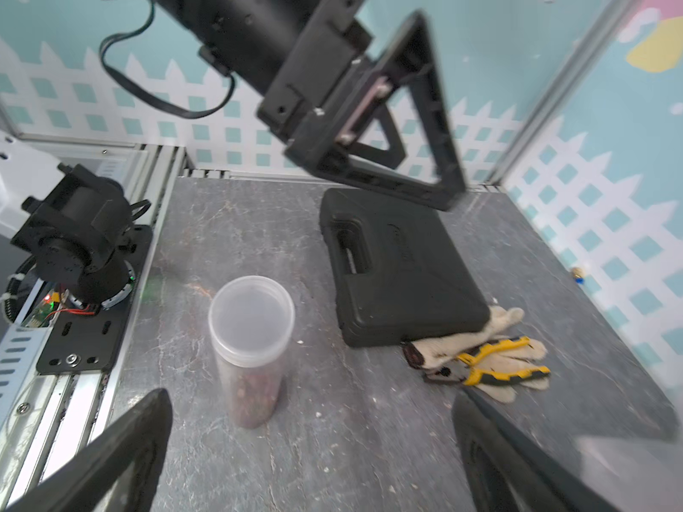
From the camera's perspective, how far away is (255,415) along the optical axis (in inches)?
10.56

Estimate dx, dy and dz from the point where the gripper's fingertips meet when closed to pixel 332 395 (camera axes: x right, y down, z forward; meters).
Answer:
(-0.003, 0.104, 0.243)

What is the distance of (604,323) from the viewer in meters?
0.52

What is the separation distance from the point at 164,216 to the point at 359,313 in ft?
1.11

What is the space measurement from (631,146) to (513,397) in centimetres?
44.7

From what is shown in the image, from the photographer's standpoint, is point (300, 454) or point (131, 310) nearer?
point (300, 454)

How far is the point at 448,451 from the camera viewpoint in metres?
0.34

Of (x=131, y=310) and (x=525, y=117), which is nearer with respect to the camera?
(x=131, y=310)

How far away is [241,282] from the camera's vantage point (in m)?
0.19

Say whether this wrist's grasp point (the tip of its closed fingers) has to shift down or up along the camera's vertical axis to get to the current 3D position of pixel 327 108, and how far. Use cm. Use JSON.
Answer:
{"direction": "up", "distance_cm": 10.8}

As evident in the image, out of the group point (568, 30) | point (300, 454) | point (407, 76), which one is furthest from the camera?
point (568, 30)

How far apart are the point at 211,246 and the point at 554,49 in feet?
2.28

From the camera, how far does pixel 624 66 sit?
20.78 inches

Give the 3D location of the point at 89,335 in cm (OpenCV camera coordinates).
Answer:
(-28.7, 8.4, 29.9)

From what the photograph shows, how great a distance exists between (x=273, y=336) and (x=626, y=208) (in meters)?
0.64

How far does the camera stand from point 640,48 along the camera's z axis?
0.51 m

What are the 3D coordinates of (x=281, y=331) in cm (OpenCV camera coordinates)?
(-3.9, 4.5, 18.2)

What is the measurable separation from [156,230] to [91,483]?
1.419 feet

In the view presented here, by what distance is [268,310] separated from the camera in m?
0.19

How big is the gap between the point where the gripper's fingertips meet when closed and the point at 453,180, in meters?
0.12

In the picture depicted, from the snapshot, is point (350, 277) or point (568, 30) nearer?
point (350, 277)

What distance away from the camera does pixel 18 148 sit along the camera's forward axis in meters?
0.22

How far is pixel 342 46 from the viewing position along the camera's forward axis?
4.76 inches

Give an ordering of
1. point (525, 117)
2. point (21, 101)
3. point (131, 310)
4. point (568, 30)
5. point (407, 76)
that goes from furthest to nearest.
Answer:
point (525, 117) → point (568, 30) → point (21, 101) → point (131, 310) → point (407, 76)

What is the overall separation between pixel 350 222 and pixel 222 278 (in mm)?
200

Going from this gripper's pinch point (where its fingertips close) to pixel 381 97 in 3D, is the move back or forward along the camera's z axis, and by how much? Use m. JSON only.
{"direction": "forward", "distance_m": 0.020}

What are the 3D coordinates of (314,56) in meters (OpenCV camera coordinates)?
(-0.012, -0.081, 0.122)
